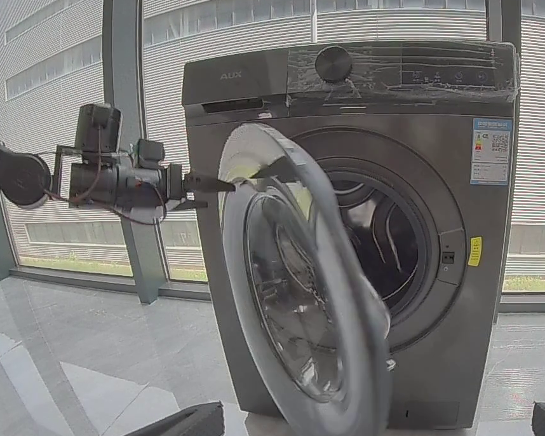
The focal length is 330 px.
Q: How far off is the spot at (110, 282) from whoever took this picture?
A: Approximately 175.2 cm.
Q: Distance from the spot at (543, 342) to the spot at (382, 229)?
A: Approximately 83.9 cm.
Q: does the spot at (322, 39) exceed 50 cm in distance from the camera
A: Yes.
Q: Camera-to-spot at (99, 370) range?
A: Approximately 107.5 cm.
